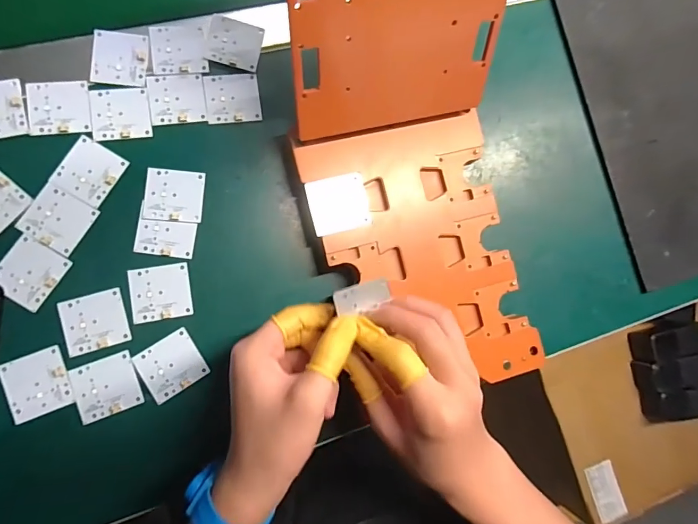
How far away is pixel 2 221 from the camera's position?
1.022ft

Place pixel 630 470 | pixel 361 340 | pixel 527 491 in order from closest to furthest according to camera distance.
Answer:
1. pixel 361 340
2. pixel 527 491
3. pixel 630 470

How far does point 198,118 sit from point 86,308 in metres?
0.18

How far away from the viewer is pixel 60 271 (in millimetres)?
320

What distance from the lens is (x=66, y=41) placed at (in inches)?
12.73

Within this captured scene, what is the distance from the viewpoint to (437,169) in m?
0.36

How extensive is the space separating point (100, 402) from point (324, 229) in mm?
225

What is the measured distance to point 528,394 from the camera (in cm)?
85.5

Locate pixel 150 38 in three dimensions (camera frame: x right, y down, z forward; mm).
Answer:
(-173, -195, 338)

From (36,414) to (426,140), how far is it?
385mm

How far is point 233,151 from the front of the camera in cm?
35.3

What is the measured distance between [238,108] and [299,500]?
0.35m

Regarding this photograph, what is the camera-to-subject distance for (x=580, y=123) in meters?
0.42

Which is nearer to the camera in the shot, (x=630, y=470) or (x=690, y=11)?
(x=690, y=11)

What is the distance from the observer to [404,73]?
1.013ft

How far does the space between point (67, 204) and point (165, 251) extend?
0.09m

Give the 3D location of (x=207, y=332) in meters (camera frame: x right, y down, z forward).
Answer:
(-0.120, 0.059, 0.345)

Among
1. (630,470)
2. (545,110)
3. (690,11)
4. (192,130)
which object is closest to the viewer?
(192,130)

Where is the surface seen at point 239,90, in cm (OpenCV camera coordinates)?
(-9.9, -15.5, 35.6)

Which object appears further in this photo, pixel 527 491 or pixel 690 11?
pixel 690 11

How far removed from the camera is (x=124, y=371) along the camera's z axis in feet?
1.08
